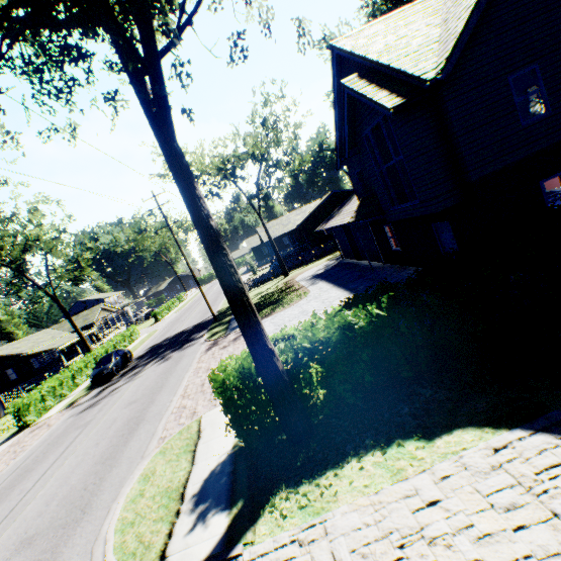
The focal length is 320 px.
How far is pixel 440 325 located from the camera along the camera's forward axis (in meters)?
8.41

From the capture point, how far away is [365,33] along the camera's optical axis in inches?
580

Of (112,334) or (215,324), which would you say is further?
(112,334)

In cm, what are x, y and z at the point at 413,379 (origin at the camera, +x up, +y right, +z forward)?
(-247, 328, 805)

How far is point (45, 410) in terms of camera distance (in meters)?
21.9

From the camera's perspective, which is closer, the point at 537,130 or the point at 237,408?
the point at 237,408

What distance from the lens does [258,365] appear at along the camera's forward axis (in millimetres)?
7265

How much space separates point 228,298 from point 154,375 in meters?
15.0

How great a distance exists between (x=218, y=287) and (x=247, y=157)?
35226mm

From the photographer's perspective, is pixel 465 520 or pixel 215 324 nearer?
pixel 465 520

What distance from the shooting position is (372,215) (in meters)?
16.9

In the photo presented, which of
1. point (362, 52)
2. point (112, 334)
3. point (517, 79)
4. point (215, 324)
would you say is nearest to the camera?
point (362, 52)

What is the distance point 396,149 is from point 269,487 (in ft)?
67.0

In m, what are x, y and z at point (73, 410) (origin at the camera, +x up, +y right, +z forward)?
(-8.29, -13.15, 19.50)

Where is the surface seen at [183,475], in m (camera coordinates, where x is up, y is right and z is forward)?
(-5.01, -2.50, 7.95)

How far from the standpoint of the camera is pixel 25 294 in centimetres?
7597

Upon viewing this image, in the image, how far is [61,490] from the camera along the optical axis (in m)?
10.1

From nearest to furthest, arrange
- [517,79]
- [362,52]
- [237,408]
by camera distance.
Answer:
1. [237,408]
2. [362,52]
3. [517,79]

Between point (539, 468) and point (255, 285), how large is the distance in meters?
37.5

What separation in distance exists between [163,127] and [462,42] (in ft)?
31.1

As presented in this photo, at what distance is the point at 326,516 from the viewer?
534cm

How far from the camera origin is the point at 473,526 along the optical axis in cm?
434

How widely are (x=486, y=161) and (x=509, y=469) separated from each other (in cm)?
978
